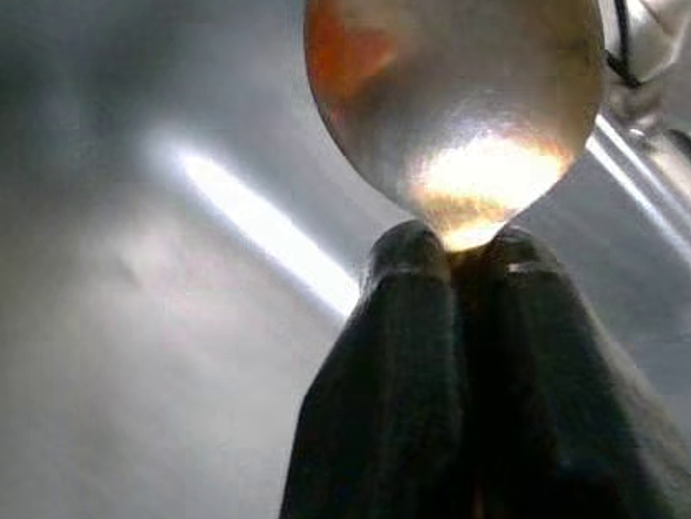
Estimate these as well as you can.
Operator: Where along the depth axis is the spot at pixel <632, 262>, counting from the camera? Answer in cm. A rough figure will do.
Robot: 33
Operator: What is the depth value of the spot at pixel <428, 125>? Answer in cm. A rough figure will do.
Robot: 9
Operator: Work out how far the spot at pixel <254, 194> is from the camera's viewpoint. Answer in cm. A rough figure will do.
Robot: 37
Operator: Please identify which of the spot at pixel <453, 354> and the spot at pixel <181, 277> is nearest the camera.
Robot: spot at pixel <453, 354>
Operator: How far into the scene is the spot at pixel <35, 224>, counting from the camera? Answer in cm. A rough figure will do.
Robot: 31
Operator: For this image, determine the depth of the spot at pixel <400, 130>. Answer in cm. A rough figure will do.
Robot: 10
